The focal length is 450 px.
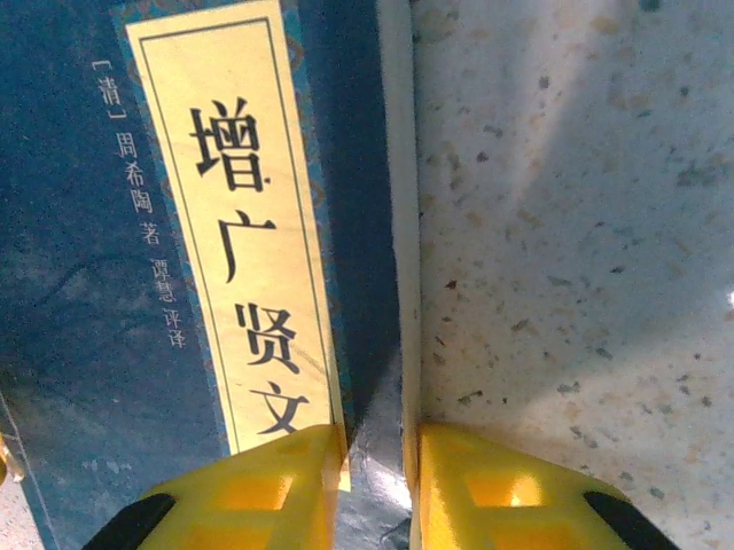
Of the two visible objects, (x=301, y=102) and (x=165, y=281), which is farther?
(x=165, y=281)

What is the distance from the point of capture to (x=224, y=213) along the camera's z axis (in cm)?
7.9

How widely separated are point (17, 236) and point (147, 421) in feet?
0.172

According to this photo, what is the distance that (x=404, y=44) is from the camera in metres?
0.063

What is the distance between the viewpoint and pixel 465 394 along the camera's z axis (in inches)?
3.35

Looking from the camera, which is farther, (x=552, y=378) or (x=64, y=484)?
(x=64, y=484)

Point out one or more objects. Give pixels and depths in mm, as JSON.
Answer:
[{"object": "yellow title label", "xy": [242, 253], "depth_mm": 80}]

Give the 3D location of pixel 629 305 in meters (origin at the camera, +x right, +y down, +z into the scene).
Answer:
(0.039, 0.004, 0.067)

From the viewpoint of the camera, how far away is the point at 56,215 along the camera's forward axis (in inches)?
3.73

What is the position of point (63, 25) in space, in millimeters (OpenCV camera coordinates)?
(-52, -43, 75)

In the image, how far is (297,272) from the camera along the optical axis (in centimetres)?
7.8

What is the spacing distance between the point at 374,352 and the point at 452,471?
0.076ft

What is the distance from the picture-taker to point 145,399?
0.107 metres

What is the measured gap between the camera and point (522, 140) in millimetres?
65

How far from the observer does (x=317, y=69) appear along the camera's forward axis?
64 millimetres

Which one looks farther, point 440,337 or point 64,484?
point 64,484

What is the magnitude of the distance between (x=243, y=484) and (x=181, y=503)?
12mm

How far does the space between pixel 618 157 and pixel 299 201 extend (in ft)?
0.154
